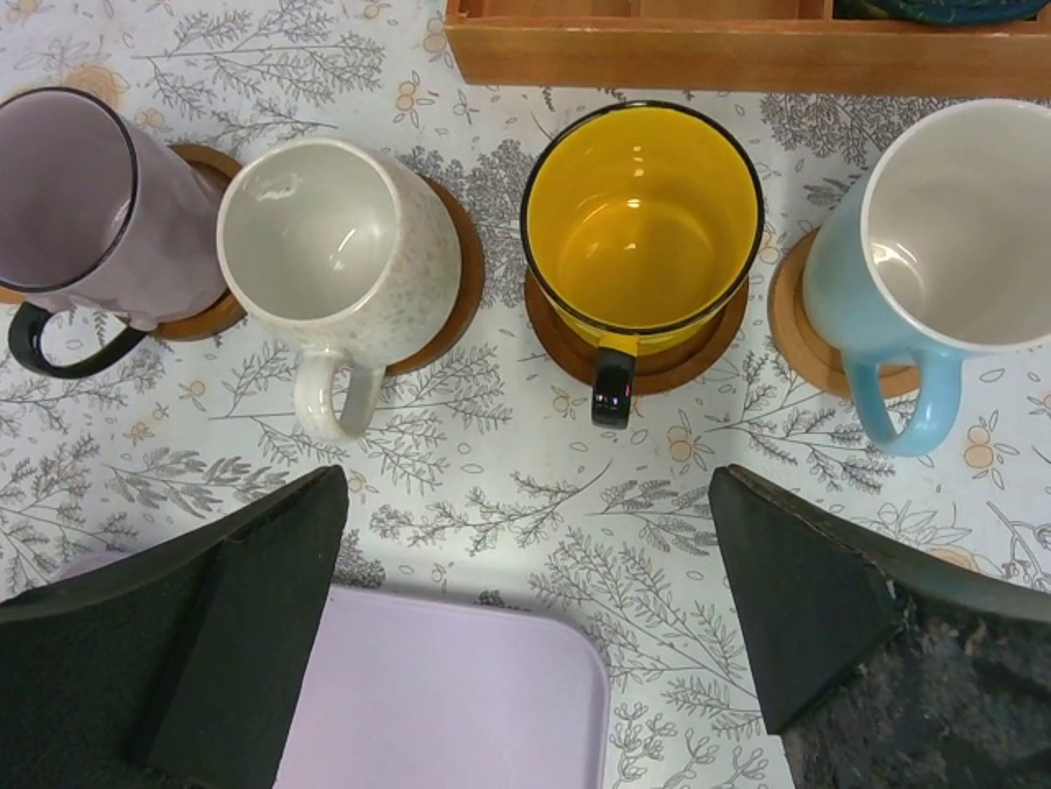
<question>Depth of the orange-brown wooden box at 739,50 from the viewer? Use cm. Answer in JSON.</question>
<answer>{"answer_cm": 29.2}</answer>
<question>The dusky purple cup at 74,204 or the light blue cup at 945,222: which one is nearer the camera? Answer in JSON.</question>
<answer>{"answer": "light blue cup"}</answer>
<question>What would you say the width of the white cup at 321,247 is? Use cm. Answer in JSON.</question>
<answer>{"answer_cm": 9.2}</answer>
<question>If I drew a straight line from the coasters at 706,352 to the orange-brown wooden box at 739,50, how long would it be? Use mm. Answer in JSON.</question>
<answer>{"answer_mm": 139}</answer>
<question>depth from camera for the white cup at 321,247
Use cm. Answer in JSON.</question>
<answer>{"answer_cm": 31.7}</answer>
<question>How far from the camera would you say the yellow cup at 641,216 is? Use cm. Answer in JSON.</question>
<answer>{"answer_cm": 31.6}</answer>
